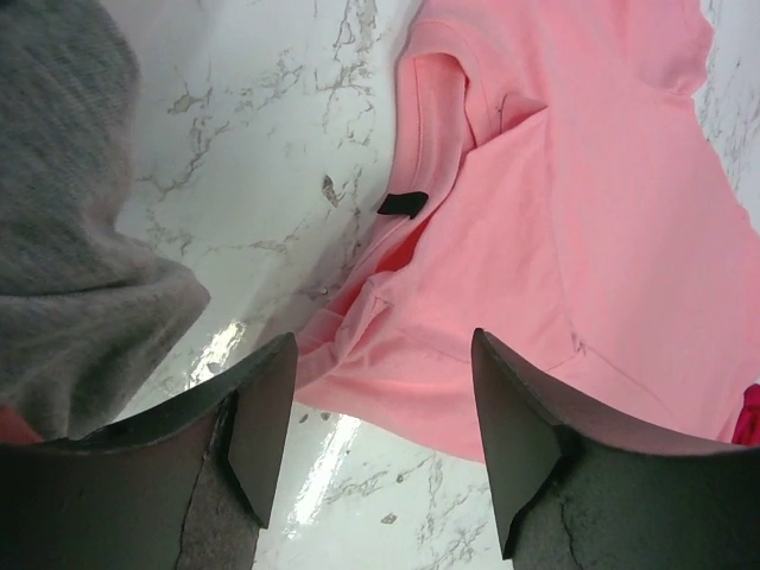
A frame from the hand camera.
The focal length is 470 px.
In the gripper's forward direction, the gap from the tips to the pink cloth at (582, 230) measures 0.163 m.
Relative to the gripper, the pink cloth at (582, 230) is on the right.
